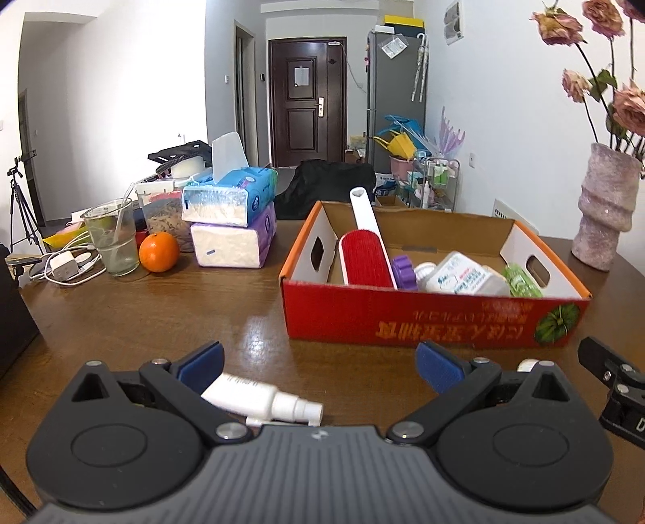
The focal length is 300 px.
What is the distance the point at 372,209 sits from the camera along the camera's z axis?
408mm

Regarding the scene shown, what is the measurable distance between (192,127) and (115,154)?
37.80 inches

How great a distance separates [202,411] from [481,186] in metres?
1.792

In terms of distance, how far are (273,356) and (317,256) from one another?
141 mm

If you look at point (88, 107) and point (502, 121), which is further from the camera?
point (88, 107)

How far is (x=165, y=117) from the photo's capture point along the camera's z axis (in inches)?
86.99

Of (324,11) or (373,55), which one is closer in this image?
(373,55)

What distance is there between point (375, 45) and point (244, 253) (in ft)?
9.275

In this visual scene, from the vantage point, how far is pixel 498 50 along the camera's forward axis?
104.0 cm

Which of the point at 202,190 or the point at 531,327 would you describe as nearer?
the point at 531,327

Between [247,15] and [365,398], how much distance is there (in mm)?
4208

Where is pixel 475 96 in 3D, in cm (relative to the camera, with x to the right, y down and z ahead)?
(93.4, -104.4, 143.1)

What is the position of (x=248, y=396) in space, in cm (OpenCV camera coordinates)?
(-5.3, 9.4, 20.3)

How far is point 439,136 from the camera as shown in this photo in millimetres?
2148

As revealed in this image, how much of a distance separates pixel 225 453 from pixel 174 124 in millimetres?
2878

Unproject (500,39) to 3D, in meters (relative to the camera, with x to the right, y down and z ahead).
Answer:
(0.911, -1.165, 0.980)

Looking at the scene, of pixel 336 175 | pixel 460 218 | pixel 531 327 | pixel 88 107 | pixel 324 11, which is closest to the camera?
pixel 531 327

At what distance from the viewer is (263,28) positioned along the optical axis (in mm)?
3371

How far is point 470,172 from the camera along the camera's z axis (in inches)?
64.48

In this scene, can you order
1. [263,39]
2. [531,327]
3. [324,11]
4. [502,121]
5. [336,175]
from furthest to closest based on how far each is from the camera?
[263,39] → [324,11] → [336,175] → [502,121] → [531,327]

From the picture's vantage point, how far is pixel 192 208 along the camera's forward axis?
38.1 cm

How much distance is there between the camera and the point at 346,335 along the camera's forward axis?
0.921 ft

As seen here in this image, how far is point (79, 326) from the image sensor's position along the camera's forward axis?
292 millimetres
